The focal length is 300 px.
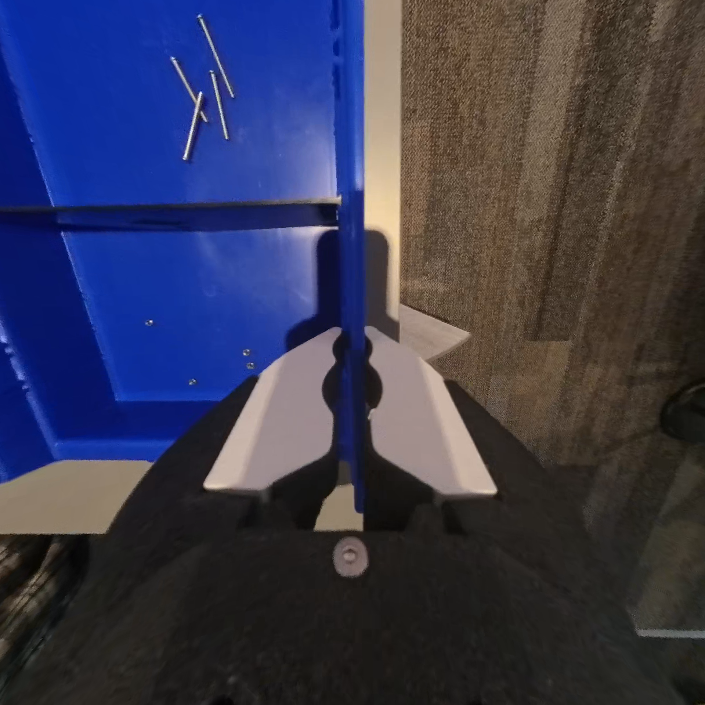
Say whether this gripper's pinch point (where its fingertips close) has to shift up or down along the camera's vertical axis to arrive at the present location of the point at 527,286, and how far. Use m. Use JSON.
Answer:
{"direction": "up", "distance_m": 0.193}

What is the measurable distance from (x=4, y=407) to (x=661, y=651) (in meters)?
2.615

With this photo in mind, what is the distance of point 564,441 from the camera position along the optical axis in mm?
1092

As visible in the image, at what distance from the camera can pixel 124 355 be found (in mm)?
221

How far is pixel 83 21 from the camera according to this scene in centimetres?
15.7

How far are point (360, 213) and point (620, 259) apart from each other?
1.135 metres

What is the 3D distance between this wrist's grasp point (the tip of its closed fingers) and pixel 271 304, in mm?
87

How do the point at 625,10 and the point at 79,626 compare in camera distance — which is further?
the point at 625,10

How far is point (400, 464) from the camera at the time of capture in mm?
68

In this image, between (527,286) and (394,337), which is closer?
(394,337)

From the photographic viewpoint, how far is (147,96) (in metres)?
0.168

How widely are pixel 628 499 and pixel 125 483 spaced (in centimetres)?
164.4

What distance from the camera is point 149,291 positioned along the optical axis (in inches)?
8.06

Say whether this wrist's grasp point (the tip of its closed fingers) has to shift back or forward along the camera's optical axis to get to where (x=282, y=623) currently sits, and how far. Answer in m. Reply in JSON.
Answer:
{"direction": "back", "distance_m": 0.102}

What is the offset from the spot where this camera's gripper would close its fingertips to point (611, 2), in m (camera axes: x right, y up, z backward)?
(0.605, 0.808, -0.547)

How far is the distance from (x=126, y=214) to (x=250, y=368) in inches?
4.49

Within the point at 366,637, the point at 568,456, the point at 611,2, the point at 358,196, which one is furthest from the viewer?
the point at 568,456

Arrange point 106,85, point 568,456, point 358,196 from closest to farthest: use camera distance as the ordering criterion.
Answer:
point 358,196 → point 106,85 → point 568,456

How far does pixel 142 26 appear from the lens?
0.157 metres

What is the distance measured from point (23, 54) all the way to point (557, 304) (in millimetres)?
1123

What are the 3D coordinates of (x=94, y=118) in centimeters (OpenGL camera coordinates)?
(-15.0, 13.6, -17.2)

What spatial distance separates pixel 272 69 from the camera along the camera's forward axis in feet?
0.531

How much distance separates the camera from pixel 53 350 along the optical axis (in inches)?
7.40

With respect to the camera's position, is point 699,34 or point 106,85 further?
point 699,34

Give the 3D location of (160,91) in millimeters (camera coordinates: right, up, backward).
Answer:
(-108, 147, -167)

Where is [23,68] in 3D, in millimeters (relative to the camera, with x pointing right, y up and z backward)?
(-183, 158, -165)

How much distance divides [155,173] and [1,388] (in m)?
0.151
